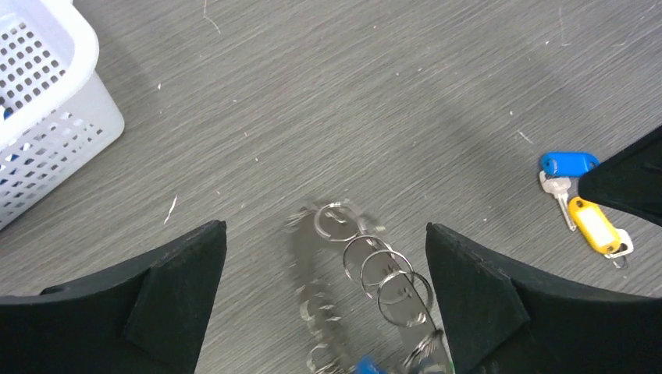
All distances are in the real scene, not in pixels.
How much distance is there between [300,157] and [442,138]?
0.125m

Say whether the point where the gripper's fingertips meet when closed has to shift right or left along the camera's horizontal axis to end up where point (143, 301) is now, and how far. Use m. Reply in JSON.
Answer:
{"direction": "left", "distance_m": 0.044}

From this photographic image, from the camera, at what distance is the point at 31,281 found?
27.0 centimetres

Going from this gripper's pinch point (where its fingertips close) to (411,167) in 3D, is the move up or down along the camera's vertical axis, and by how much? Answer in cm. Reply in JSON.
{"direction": "up", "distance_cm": 3.6}

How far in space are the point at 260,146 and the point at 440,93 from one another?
0.170 m

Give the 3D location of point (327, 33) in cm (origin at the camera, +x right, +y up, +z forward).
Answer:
(-0.3, 15.3, 33.0)

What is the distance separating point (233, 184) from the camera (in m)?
0.289

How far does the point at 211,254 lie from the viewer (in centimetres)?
13.1

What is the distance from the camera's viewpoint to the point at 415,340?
0.824ft

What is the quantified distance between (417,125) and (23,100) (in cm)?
36.3

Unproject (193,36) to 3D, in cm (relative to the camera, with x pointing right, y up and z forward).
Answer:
(-13.7, 15.3, 33.4)

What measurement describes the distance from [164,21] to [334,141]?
0.219m

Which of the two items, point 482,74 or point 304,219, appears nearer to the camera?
point 304,219

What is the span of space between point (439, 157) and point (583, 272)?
14.2 cm

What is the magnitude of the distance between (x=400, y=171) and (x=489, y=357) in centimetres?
20.7

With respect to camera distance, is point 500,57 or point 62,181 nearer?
point 62,181

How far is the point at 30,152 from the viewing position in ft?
0.737

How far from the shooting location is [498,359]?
0.086m

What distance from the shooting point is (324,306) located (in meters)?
0.260

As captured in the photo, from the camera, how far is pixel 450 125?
0.980 ft

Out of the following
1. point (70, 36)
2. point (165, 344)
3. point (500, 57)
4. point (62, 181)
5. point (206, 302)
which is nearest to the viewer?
point (165, 344)

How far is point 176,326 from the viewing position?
101 millimetres

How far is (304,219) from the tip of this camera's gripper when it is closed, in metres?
0.131

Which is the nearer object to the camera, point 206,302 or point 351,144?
point 206,302

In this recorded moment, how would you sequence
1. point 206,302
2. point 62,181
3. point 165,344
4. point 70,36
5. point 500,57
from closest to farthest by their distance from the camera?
point 165,344, point 206,302, point 70,36, point 62,181, point 500,57

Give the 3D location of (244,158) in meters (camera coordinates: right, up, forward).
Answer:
(-0.075, 0.027, 0.296)

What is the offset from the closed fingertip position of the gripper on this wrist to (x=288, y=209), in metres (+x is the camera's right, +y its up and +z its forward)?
(-0.033, 0.000, 0.132)
